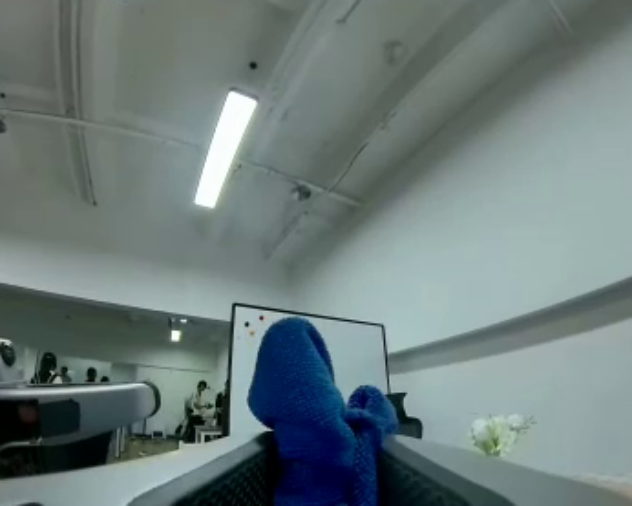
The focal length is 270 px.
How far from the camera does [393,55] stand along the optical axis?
6.015 ft

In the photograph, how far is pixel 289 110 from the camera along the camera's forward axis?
2.283m

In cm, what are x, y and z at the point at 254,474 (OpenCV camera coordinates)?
(-2.0, 6.6, 6.6)

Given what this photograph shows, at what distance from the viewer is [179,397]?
166.40 inches

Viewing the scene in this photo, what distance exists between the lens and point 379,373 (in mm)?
1883

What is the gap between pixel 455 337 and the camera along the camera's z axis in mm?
1565

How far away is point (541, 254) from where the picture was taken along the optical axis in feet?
3.937

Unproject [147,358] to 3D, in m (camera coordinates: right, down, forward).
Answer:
(-3.100, 1.816, 4.308)

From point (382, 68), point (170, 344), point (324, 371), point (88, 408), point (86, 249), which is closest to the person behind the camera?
point (324, 371)

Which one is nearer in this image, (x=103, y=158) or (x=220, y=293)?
(x=103, y=158)

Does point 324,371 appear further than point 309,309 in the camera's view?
No

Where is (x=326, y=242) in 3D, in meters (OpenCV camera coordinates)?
(0.124, -0.140, 3.443)

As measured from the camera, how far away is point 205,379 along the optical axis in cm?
457.7

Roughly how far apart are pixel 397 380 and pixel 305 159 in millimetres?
2239

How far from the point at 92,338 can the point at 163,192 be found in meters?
3.206

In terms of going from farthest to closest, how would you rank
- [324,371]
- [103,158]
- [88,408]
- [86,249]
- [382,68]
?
[86,249] > [103,158] > [382,68] > [88,408] > [324,371]

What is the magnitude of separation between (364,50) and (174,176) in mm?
2248

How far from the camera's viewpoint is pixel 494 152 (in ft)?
5.308

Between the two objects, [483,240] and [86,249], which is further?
[86,249]

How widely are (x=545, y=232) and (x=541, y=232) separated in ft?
0.074

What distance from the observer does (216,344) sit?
4.811 meters

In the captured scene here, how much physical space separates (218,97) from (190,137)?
53.0 centimetres

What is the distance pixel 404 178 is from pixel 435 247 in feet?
2.660
